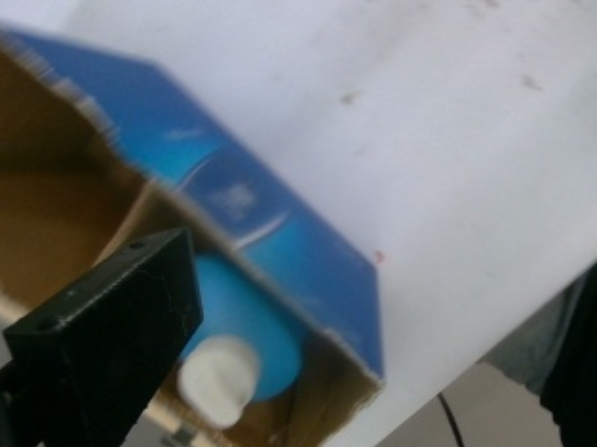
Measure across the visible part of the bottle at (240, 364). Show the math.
Physical size ≈ 6.4 cm
Edge pixels: (231, 425), (253, 284)
Size in the image = √((253 − 231)² + (425 − 284)²) = 143 px
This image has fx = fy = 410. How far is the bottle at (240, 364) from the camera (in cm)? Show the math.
Distance = focal length × physical size ÷ size in the image = 410 × 6.4 ÷ 143 = 18.3 cm
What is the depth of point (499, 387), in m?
1.13
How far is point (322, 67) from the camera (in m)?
0.32
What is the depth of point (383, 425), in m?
0.41
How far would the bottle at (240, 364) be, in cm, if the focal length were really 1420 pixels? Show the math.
Distance = focal length × physical size ÷ size in the image = 1420 × 6.4 ÷ 143 = 63.6 cm
